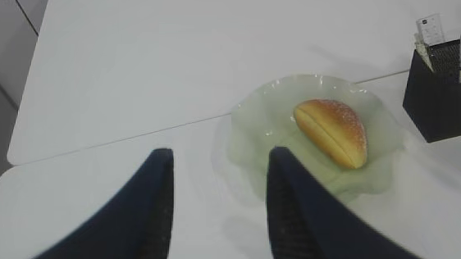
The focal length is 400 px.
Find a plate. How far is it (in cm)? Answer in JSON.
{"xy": [263, 122], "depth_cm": 58.5}
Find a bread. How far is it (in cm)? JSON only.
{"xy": [329, 122], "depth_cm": 51.9}
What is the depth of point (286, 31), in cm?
76.0
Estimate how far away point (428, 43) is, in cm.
52.0
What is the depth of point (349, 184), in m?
0.496
